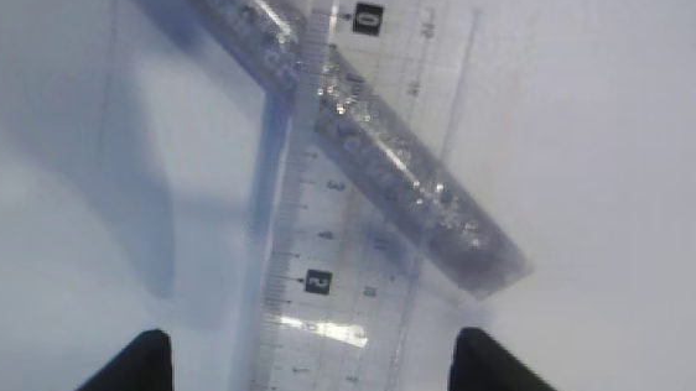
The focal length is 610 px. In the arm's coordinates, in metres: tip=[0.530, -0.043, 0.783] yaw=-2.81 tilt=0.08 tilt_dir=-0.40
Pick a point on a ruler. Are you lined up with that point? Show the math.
Ruler: pixel (342, 267)
Going straight down, the gripper lands at: (315, 338)
Error right in the image ≈ 0.005 m
Error up in the image ≈ 0.016 m
Image right, in the arm's axes = (cos(yaw), sin(yaw)) = (cos(-2.81), sin(-2.81)) = (-0.946, -0.326)
Image up, in the arm's axes = (-sin(yaw), cos(yaw)) = (0.326, -0.946)
Move = error right × image right + error up × image up = 0.005 × (-0.946, -0.326) + 0.016 × (0.326, -0.946) = (0.000, -0.017) m
Target = tip + move = (0.530, -0.043) + (0.000, -0.017) = (0.530, -0.060) m
Distance to move = √(0.000² + (-0.017)²) = 0.017 m
Lined up (within 0.02 m)? 0.017 < 0.02, so yes
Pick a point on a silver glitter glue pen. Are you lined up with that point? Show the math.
Silver glitter glue pen: pixel (259, 26)
Going straight down, the gripper lands at: (315, 338)
Error right in the image ≈ -0.011 m
Error up in the image ≈ 0.065 m
Image right, in the arm's axes = (cos(yaw), sin(yaw)) = (cos(-2.81), sin(-2.81)) = (-0.946, -0.326)
Image up, in the arm's axes = (-sin(yaw), cos(yaw)) = (0.326, -0.946)
Move = error right × image right + error up × image up = -0.011 × (-0.946, -0.326) + 0.065 × (0.326, -0.946) = (0.032, -0.058) m
Target = tip + move = (0.530, -0.043) + (0.032, -0.058) = (0.562, -0.101) m
Distance to move = √(0.032² + (-0.058)²) = 0.066 m
Lined up (within 0.02 m)? 0.066 ≥ 0.02, so no
